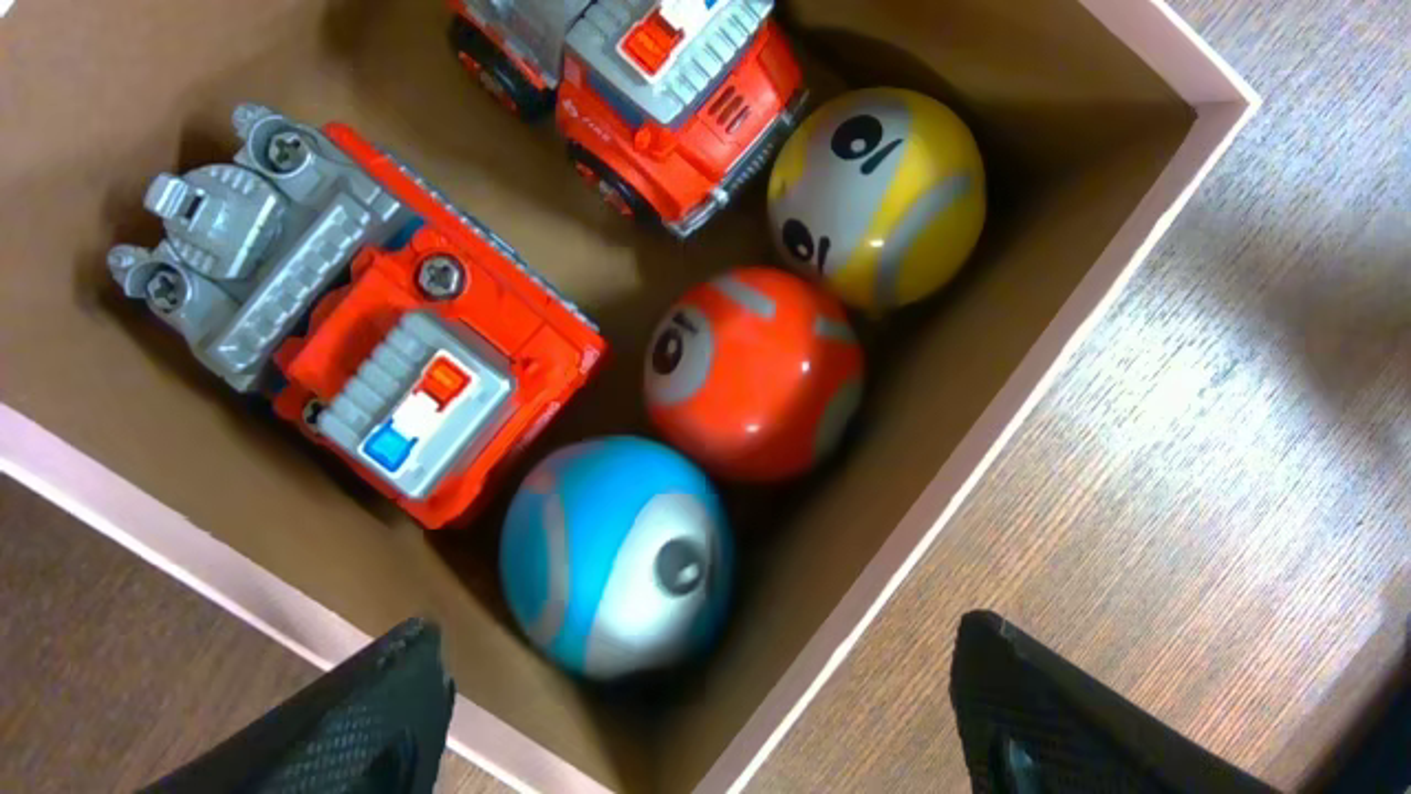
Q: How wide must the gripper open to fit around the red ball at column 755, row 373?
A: About 5.5 centimetres
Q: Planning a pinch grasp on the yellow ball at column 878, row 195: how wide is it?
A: About 5.7 centimetres
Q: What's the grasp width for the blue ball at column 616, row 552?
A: About 5.8 centimetres
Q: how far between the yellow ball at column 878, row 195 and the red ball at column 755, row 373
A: About 5.4 centimetres
